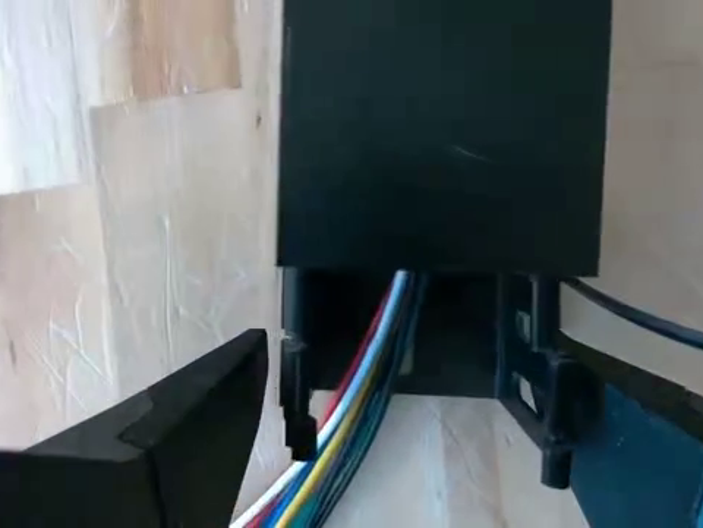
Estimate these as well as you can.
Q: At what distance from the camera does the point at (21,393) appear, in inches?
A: 5.3 inches
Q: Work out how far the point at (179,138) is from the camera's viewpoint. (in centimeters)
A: 12.9 centimeters
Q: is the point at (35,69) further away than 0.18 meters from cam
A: No
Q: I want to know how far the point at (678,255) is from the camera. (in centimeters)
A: 11.9 centimeters
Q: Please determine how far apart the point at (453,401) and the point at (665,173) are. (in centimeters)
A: 7.9 centimeters
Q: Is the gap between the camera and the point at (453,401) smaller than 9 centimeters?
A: No
